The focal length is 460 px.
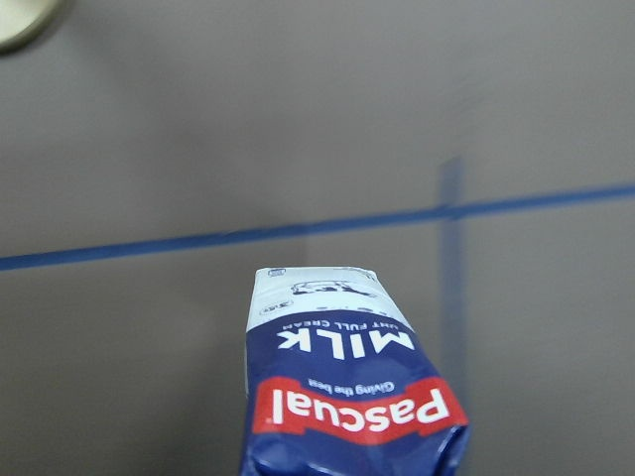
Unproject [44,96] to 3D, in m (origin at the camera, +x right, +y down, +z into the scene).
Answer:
(-0.179, -0.094, 0.301)

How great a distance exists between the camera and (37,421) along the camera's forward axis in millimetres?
334

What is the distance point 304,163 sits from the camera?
1.028ft

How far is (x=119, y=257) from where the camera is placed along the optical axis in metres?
0.318

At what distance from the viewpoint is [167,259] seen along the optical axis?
0.320 meters

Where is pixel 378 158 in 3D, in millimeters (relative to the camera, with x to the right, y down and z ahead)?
(41, -56, 314)

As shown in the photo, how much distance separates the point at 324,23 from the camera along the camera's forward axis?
30.0 centimetres

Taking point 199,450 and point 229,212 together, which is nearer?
point 229,212

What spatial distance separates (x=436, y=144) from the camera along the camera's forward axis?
0.314 m

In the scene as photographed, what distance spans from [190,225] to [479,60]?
224 mm

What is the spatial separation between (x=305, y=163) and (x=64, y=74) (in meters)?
0.166

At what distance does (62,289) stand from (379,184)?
0.232 meters

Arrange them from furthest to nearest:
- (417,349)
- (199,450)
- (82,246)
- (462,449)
1. (199,450)
2. (82,246)
3. (417,349)
4. (462,449)

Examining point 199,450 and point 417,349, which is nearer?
point 417,349

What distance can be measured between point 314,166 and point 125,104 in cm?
13.0

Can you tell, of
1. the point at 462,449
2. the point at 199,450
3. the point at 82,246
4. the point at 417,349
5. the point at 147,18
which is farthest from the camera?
the point at 199,450

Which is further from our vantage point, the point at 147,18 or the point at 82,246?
the point at 82,246

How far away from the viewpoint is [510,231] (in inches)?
12.80

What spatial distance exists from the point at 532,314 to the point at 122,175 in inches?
11.97

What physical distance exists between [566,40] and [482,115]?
73mm

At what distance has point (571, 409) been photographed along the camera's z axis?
347 millimetres

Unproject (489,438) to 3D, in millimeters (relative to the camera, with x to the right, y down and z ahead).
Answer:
(129, 149, 347)

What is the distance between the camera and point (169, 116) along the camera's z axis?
0.306m
